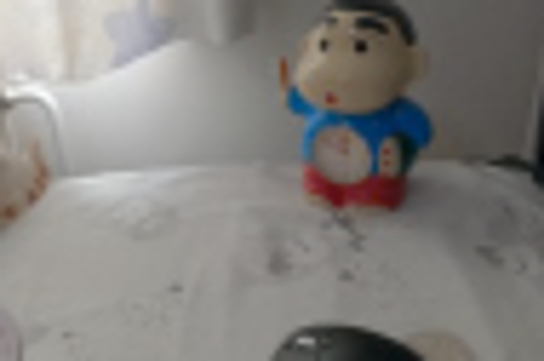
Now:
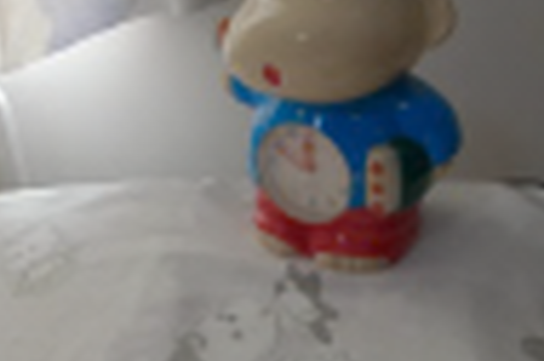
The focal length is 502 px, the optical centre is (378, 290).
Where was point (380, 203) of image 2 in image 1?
[387, 171]
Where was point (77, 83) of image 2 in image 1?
[121, 92]
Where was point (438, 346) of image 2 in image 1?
[425, 251]
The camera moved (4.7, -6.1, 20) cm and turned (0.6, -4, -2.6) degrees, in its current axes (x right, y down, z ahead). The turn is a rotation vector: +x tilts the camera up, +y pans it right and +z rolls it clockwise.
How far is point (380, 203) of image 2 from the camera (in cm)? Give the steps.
In image 1: (387, 171)
Lens distortion: small
With the camera's turn undone = (387, 171) rotated by (-0.6, 4, 2.6) degrees = (427, 177)
Parallax in x = 427 - 380 = 47 px
Pixels from centre = 427 - 378 = 49 px
Depth = (focal length * move right - pixels from centre * move ahead) / parallax = (502 * 4.7 - 49 * 20) / 47 = (2359.4 - 980) / 47 = 1379.4 / 47 = 29.3 cm
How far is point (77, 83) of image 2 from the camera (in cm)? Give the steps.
In image 1: (121, 92)
Lens distortion: too large to triangulate
Estimated depth ≈ 56.4 cm
